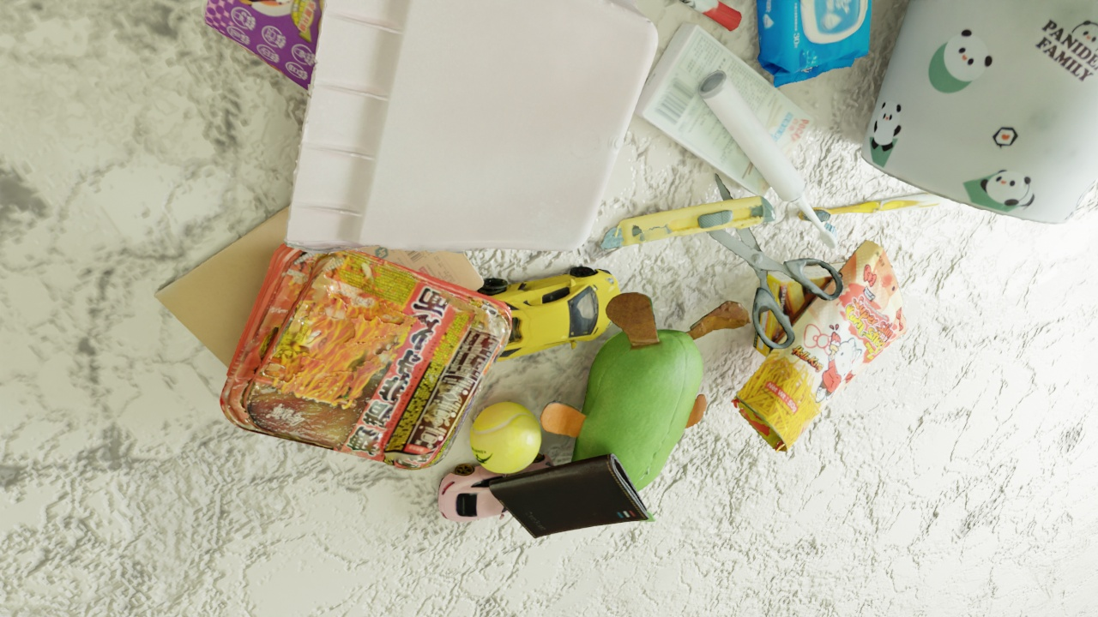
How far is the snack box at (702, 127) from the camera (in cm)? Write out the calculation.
Opposite edges: (660, 57), (790, 149)
Real size ≈ 13.9 cm
Size in the image = √((790 - 660)² + (149 - 57)²) = 159 px
Focal length ≈ 790 px
Depth = focal length · real size / size in the image = 790 · 13.9 / 159 = 69.1 cm
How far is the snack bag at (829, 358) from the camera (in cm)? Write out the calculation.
Opposite edges: (895, 274), (752, 428)
Real size ≈ 20.9 cm
Size in the image = √((895 - 752)² + (428 - 274)²) = 210 px
Depth = focal length · real size / size in the image = 790 · 20.9 / 210 = 78.6 cm
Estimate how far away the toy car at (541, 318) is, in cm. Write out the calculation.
Opposite edges: (490, 297), (611, 273)
Real size ≈ 10.8 cm
Size in the image = √((611 - 490)² + (297 - 273)²) = 123 px
Depth = focal length · real size / size in the image = 790 · 10.8 / 123 = 69.4 cm
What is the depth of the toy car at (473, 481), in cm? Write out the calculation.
Opposite edges: (442, 478), (549, 466)
Real size ≈ 10.4 cm
Size in the image = √((549 - 442)² + (478 - 466)²) = 108 px
Depth = focal length · real size / size in the image = 790 · 10.4 / 108 = 76.1 cm
